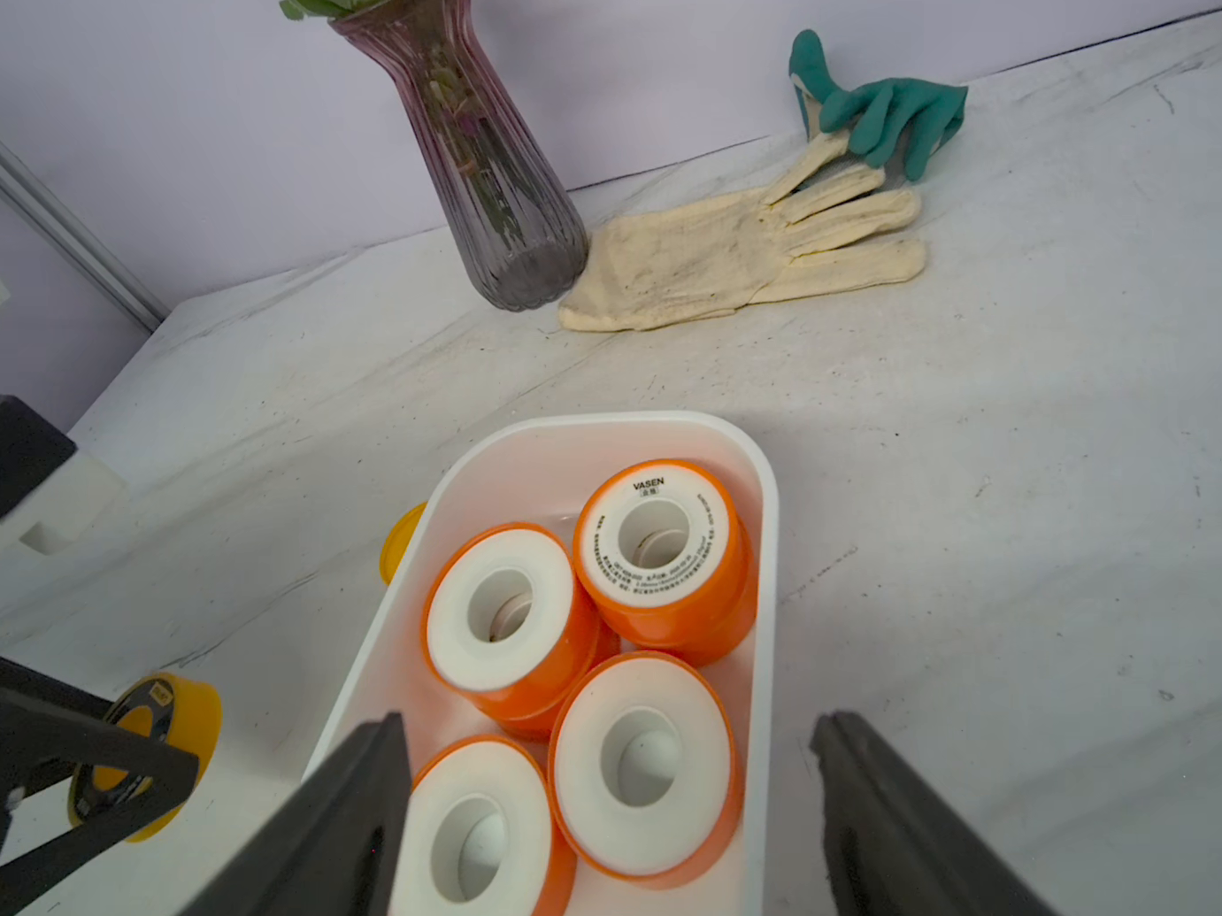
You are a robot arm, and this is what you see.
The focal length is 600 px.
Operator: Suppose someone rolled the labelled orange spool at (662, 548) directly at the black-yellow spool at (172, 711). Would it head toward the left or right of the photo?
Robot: left
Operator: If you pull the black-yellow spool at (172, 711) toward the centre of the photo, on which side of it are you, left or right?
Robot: right
